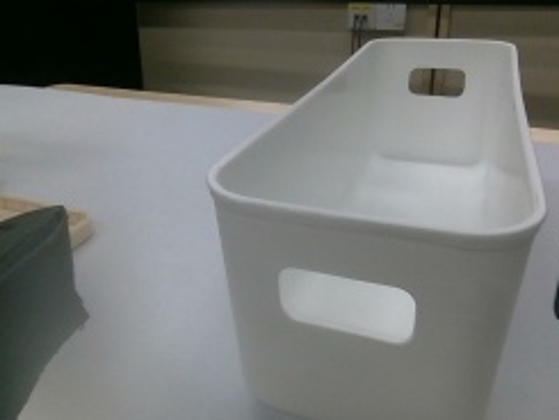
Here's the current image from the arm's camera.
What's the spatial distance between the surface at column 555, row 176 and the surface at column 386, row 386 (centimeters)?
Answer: 27.2
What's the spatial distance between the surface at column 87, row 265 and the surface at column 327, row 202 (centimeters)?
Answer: 14.5
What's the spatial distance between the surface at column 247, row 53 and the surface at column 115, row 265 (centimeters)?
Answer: 150.3
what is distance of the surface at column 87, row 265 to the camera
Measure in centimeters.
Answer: 28.8
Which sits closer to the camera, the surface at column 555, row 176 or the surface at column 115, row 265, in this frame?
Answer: surface at column 115, row 265
